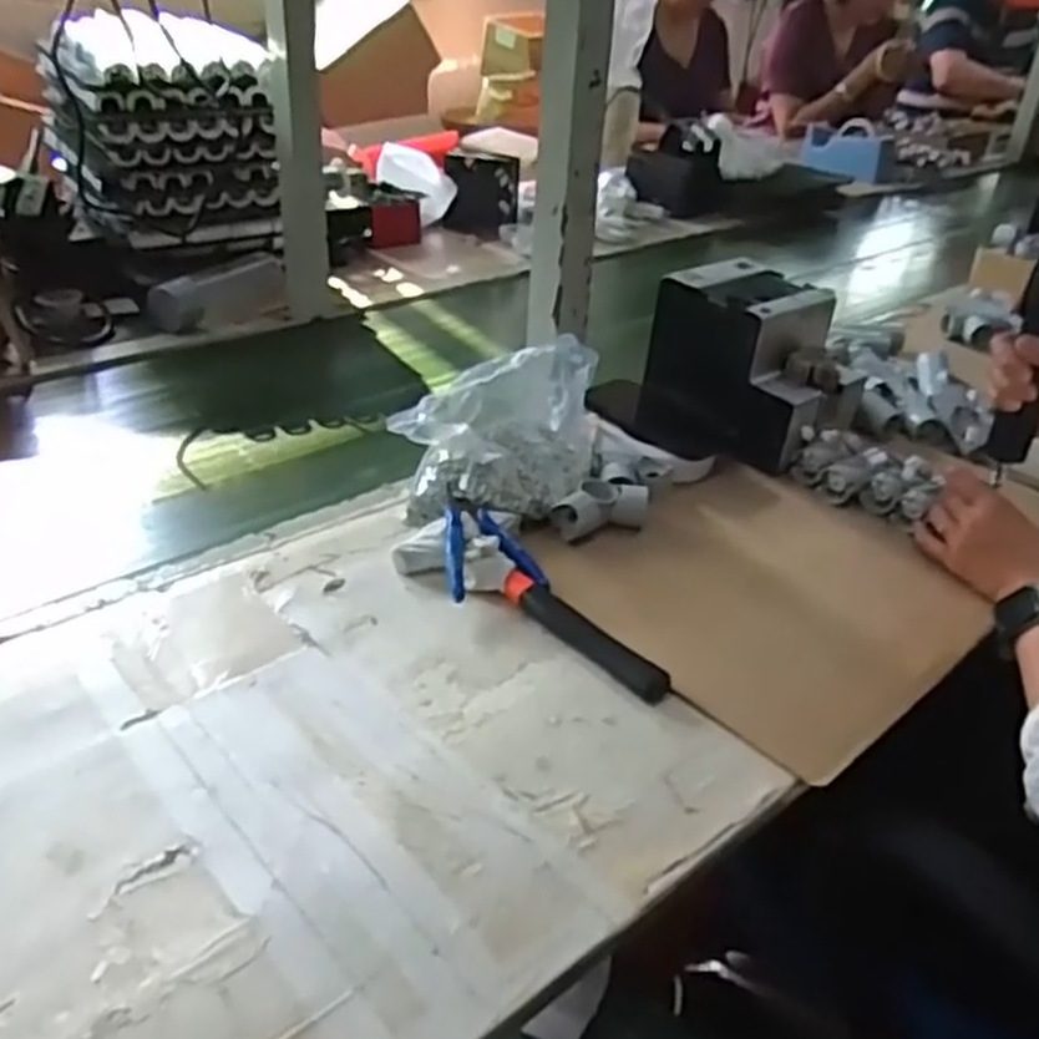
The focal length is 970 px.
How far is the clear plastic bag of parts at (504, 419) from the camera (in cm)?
83.0
